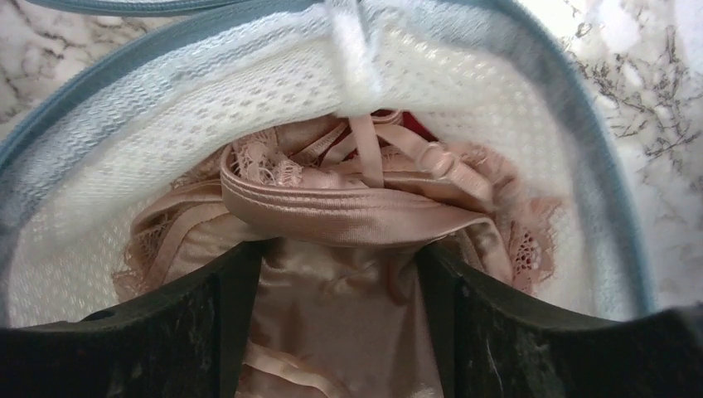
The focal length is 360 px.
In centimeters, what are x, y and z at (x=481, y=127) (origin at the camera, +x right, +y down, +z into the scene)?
(4.3, -2.5, 12.3)

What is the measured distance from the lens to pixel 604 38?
18.6 centimetres

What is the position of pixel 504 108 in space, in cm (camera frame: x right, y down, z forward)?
(5.0, -3.1, 11.8)

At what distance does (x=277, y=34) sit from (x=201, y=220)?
0.226ft

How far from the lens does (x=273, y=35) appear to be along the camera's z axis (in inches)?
3.80

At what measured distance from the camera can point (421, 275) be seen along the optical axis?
0.447ft

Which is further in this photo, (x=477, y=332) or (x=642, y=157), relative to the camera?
(x=642, y=157)

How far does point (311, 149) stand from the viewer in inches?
4.98

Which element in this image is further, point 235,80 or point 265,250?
point 265,250

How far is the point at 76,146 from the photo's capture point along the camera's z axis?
9.9 cm

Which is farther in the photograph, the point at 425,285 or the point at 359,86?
the point at 425,285

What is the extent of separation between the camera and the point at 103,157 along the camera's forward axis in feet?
0.337

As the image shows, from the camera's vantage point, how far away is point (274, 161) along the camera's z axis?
0.394 ft

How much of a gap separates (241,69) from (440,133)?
0.068 m

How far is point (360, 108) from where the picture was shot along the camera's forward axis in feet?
0.365

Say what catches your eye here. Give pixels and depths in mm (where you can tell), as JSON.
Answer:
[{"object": "bag", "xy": [497, 91]}, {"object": "dark red bra", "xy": [417, 124], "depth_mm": 126}]

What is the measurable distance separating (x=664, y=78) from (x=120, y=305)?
0.904 feet

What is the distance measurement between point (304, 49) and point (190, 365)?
0.086m
